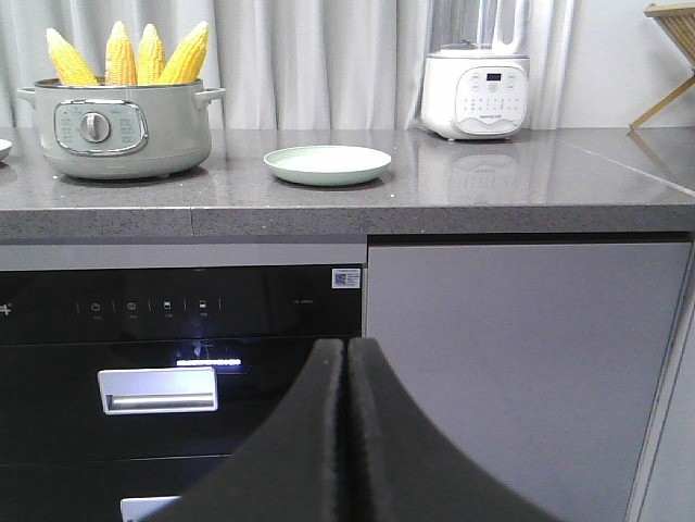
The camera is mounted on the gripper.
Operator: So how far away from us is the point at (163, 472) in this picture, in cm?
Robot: It's 84.9cm away.
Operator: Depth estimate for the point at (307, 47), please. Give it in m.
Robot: The point at (307, 47) sits about 1.219m away.
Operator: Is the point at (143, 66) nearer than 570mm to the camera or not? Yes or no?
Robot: no
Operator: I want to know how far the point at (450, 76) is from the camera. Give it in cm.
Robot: Looks like 108.9cm.
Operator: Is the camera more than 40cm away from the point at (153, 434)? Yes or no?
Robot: yes
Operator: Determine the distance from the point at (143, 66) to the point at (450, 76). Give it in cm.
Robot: Approximately 57.6cm.
